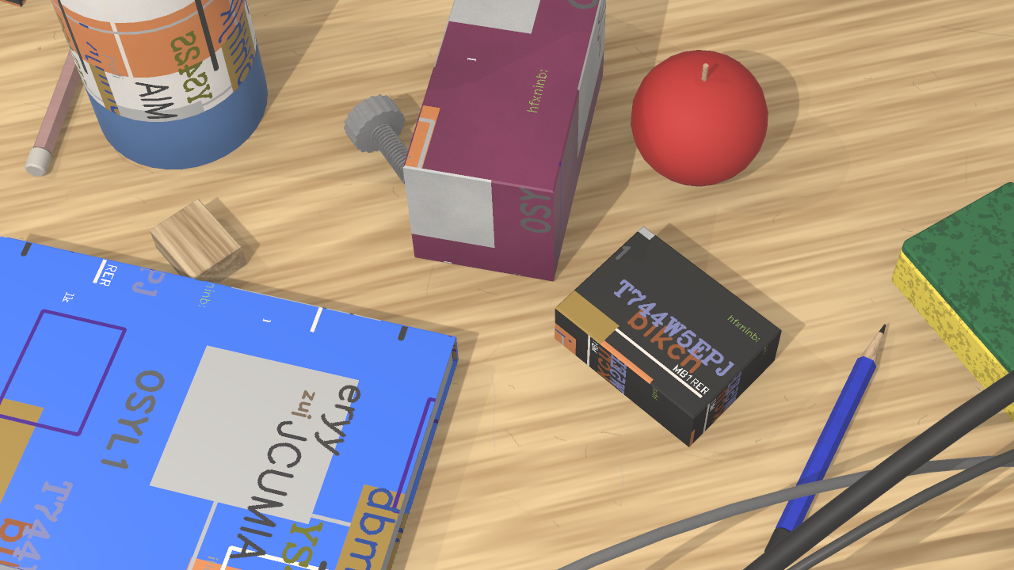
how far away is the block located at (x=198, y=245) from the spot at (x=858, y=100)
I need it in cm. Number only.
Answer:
34.0
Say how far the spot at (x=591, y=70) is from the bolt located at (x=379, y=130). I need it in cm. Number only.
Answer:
11.0
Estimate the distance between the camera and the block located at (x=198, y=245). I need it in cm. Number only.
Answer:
78.7
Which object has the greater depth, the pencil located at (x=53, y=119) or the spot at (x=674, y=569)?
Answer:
pencil located at (x=53, y=119)
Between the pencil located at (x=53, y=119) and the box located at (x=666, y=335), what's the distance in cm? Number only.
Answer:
33.4
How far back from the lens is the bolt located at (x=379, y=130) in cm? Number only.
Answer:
81.8
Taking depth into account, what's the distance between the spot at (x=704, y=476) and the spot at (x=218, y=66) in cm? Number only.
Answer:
29.8
